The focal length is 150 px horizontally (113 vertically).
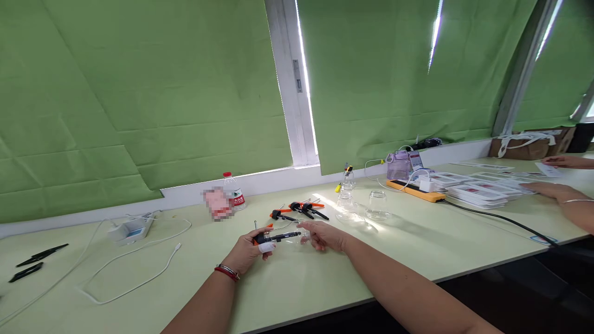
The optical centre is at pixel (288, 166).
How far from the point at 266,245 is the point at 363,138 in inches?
32.58

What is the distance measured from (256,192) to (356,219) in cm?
52.0

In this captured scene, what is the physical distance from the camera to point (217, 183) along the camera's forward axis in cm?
62.3

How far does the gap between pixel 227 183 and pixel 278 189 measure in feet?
1.006

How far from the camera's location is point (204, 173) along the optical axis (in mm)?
726

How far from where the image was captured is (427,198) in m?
0.543

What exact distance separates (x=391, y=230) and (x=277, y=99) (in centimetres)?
75.2

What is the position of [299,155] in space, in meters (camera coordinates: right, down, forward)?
(0.066, -0.089, 0.866)

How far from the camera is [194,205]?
633mm

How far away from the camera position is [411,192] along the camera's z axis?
59.9 cm

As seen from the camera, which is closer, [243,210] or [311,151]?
[243,210]

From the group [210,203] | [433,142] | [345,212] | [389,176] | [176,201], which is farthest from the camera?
[433,142]

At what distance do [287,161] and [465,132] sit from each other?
1.313 metres

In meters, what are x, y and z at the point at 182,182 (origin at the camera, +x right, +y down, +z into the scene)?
(-0.519, 0.100, 0.730)

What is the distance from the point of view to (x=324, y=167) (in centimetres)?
82.3

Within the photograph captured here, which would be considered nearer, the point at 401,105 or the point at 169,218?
the point at 169,218

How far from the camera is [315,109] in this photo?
720 mm

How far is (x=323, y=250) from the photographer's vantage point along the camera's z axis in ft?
1.193

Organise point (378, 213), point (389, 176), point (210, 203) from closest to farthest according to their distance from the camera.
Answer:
point (378, 213), point (210, 203), point (389, 176)

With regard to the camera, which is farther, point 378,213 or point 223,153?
point 223,153

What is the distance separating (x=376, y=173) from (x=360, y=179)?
4.06 inches

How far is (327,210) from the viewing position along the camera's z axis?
1.863 feet

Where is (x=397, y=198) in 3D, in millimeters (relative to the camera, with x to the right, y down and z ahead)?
(416, 159, 567)
